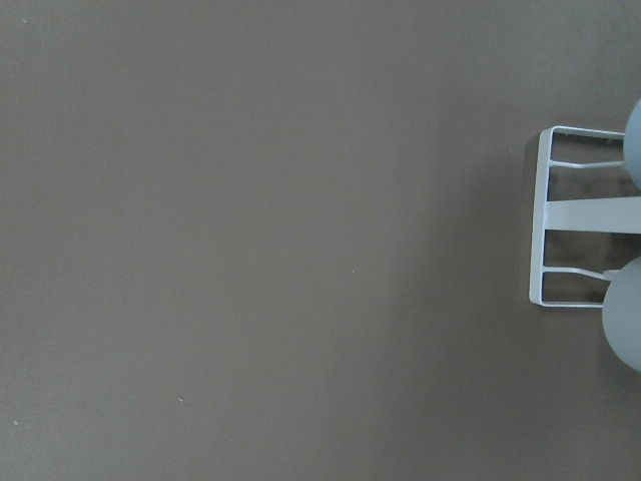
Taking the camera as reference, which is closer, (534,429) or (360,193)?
(360,193)

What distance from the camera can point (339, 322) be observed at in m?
0.334

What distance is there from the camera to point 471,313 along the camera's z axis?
0.346 metres

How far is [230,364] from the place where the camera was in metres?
0.326

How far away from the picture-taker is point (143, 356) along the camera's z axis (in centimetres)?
31.9

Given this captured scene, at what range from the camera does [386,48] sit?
33.1 cm

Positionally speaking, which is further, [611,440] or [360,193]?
[611,440]

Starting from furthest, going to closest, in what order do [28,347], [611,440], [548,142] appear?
[611,440]
[548,142]
[28,347]

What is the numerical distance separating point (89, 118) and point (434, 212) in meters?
0.246

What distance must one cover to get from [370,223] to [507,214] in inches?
4.10

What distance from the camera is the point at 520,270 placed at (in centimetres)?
34.9

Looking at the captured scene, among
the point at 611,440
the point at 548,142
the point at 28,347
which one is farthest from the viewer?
the point at 611,440

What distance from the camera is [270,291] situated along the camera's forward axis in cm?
32.8

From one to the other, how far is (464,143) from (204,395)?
0.258m

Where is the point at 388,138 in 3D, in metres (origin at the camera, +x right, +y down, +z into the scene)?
(0.048, -0.075, 0.334)

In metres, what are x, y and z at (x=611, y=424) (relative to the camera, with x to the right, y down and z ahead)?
(0.228, 0.142, 0.363)

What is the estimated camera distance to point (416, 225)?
0.339 meters

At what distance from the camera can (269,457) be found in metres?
0.332

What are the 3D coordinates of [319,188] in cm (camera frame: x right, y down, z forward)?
(-0.1, -3.8, 32.9)

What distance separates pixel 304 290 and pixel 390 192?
0.093 meters

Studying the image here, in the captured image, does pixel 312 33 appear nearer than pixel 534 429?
Yes

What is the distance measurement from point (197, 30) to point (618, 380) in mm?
406

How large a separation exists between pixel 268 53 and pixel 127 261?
0.172m
